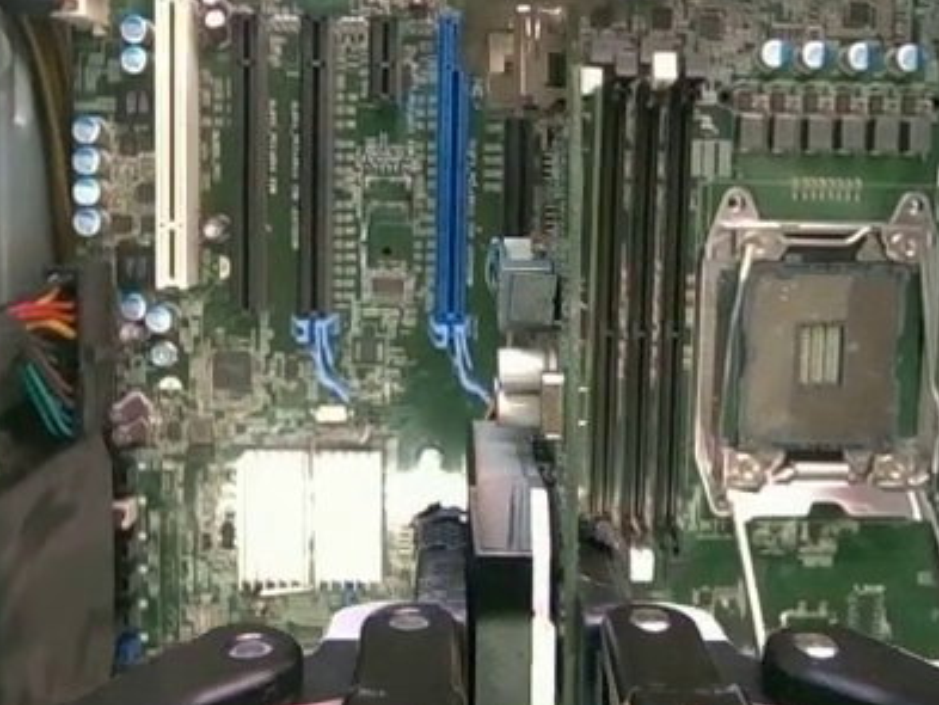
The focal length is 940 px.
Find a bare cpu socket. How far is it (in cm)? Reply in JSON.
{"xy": [820, 350], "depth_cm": 29.3}
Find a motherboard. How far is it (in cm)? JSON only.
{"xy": [347, 366], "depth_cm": 29.1}
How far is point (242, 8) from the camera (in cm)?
28.1
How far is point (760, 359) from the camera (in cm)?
29.2
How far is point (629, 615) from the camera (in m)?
0.11
